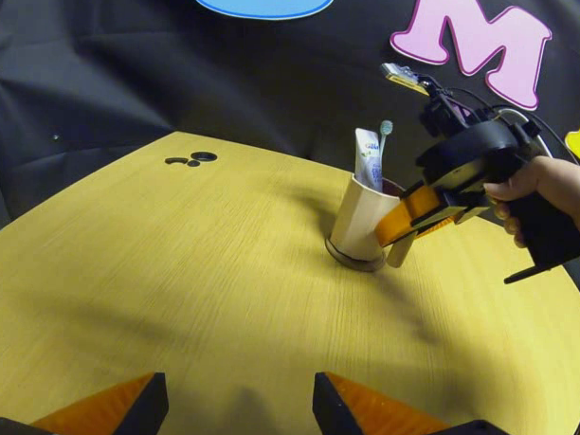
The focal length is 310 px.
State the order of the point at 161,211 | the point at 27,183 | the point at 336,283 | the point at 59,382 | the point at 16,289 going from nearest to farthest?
1. the point at 59,382
2. the point at 16,289
3. the point at 336,283
4. the point at 161,211
5. the point at 27,183

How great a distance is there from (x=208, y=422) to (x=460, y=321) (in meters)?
0.319

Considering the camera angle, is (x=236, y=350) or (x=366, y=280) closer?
(x=236, y=350)

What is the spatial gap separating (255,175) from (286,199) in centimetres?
9.5

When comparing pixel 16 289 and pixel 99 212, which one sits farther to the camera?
pixel 99 212

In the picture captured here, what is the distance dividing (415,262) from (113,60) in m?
0.748

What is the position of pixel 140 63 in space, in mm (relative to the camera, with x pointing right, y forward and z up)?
(-305, 528, 397)

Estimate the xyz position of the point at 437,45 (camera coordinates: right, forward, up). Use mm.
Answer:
(300, 447, 380)

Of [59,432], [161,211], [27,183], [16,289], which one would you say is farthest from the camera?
[27,183]

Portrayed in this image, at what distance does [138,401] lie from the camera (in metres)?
0.094

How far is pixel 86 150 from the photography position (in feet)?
1.948

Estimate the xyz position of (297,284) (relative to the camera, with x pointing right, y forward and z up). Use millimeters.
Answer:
(9, 328, -84)

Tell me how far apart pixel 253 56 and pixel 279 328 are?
21.84 inches

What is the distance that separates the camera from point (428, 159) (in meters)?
0.244

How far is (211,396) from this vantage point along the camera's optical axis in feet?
0.615

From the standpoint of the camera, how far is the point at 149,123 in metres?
0.627

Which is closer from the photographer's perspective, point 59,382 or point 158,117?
point 59,382

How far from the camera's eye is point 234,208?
1.453 feet

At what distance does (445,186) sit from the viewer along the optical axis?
0.255m

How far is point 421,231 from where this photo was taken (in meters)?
0.329

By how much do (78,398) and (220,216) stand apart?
1.029 ft

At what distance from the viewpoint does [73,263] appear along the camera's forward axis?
26.0 centimetres

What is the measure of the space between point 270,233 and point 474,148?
0.917ft
